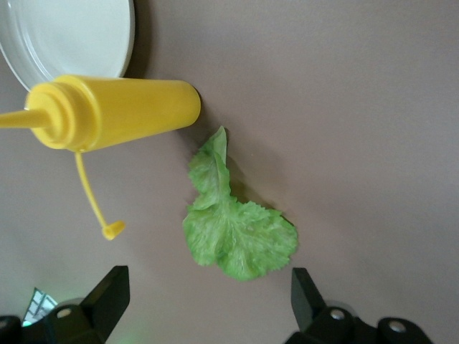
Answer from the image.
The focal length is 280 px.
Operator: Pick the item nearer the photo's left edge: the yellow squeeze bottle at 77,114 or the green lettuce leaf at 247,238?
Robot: the yellow squeeze bottle
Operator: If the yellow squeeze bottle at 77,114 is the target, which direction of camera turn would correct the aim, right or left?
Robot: left
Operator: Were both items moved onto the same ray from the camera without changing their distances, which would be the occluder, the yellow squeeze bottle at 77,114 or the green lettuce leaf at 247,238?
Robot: the yellow squeeze bottle
